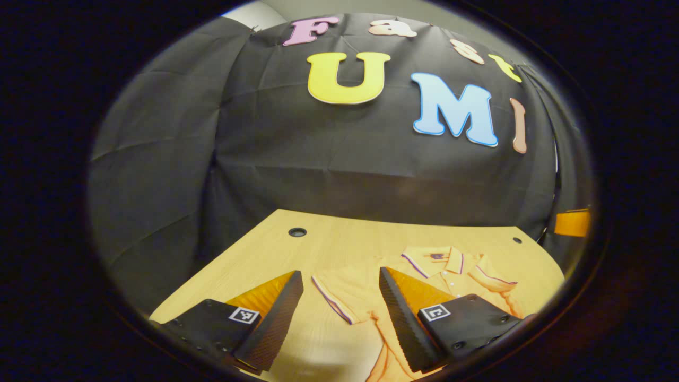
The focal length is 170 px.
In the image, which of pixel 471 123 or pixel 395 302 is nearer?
pixel 395 302

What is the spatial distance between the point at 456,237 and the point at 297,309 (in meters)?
0.553

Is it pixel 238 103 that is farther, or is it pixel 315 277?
pixel 238 103

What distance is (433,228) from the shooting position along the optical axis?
21.89 inches

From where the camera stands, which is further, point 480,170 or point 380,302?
point 480,170

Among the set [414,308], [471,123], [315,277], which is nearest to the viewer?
[414,308]

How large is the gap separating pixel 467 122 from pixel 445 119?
0.100m

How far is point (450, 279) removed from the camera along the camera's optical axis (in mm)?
290

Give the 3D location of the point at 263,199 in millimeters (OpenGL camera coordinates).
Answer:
(-342, -19, -705)

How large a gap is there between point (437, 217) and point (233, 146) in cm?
97.3

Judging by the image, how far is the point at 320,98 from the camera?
564 mm

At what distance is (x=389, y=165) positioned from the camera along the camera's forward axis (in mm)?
576

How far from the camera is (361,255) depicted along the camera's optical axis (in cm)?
41.7

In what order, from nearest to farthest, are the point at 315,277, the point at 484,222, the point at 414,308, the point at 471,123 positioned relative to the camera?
the point at 414,308 → the point at 315,277 → the point at 471,123 → the point at 484,222

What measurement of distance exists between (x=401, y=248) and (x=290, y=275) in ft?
1.308

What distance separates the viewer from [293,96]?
0.573 m

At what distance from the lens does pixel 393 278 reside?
0.120 metres

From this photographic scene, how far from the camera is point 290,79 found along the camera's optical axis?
0.553 metres

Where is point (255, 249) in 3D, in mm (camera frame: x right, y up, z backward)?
(-226, -164, -394)

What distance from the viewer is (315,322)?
207 mm

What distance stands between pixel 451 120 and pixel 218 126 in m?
1.078

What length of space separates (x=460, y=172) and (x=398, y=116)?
0.336 metres

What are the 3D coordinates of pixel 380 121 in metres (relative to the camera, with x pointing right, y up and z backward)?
(0.146, 0.306, -0.551)
